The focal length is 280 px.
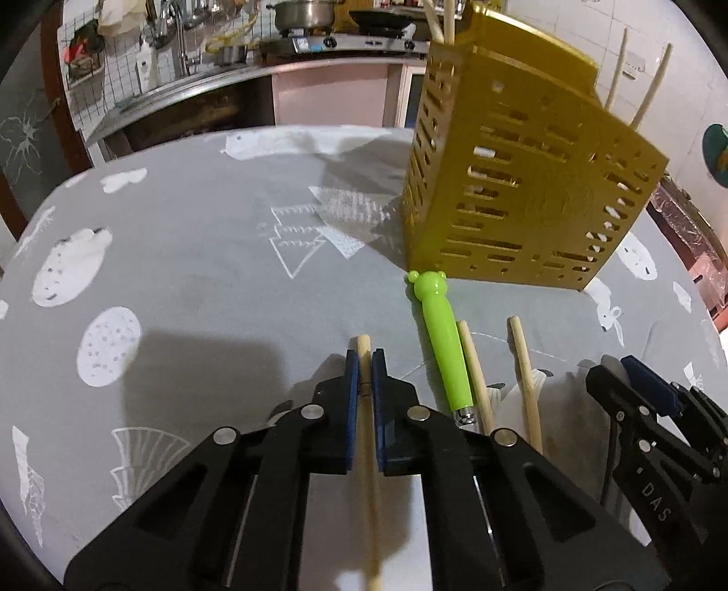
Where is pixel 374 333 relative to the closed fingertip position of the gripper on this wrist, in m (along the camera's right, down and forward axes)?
(0.005, -0.012, 0.011)

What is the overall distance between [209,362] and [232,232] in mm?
93

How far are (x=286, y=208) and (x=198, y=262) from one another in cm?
7.3

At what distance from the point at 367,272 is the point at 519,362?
10.2cm

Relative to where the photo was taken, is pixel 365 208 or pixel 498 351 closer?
pixel 498 351

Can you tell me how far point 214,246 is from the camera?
0.167 m

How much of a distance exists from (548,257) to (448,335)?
0.088 metres

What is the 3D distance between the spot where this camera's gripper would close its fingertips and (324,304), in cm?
3.9

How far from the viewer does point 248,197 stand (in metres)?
0.197

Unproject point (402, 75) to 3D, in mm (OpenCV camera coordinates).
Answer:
(167, -924, 944)

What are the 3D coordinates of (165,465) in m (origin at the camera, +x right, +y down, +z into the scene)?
(-0.094, 0.083, 0.088)

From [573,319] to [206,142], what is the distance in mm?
387

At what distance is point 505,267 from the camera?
6.26 inches

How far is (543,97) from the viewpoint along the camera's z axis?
7.6 cm

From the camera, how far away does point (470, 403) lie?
0.114m

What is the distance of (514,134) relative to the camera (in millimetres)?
93

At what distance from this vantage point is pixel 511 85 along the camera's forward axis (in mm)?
75

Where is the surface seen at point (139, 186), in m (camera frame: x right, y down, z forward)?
(-0.236, -0.109, 0.209)

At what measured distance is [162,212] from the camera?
0.609ft

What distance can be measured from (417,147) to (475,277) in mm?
88

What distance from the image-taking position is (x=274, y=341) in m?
0.135

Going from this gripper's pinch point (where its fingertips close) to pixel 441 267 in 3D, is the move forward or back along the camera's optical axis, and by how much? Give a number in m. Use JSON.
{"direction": "forward", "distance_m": 0.031}

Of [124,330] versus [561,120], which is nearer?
[561,120]

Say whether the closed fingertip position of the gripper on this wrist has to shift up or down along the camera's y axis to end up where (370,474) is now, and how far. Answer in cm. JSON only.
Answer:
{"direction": "down", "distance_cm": 4.4}

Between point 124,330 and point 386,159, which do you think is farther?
point 386,159

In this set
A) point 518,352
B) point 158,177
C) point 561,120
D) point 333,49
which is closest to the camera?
point 561,120

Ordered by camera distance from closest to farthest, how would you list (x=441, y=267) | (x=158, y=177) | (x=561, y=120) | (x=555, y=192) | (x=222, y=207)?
(x=561, y=120)
(x=555, y=192)
(x=441, y=267)
(x=222, y=207)
(x=158, y=177)
